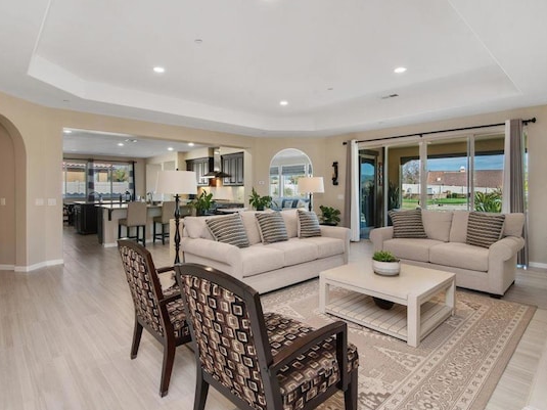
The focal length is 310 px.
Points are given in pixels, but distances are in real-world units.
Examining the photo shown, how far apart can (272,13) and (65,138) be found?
25.8 feet

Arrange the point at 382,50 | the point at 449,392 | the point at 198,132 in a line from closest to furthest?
the point at 449,392, the point at 382,50, the point at 198,132

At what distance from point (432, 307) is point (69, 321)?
3.60m

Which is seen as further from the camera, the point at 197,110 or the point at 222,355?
the point at 197,110

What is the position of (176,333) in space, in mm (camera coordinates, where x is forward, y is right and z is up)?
(1995, -629, -833)

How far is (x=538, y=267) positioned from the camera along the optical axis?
5217 millimetres

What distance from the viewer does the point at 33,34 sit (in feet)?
9.38

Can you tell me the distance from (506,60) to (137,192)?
12.5m

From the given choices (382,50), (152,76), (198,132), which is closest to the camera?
(382,50)

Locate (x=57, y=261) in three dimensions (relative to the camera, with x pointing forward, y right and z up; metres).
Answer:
(5.25, -3.68, -0.96)

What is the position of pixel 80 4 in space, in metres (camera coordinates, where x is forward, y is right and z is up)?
(2.78, -1.72, 1.78)

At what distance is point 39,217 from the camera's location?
16.5 feet

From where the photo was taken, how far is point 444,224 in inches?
188

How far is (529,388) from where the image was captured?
2.01 metres

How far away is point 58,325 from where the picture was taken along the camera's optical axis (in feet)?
9.48

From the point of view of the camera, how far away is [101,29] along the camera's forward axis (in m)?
3.22

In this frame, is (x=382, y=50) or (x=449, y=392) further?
(x=382, y=50)

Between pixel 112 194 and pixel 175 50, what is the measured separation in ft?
33.7

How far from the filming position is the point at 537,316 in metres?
3.13

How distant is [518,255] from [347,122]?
12.9 feet

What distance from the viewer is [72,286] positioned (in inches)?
160

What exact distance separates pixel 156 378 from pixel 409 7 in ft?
12.0
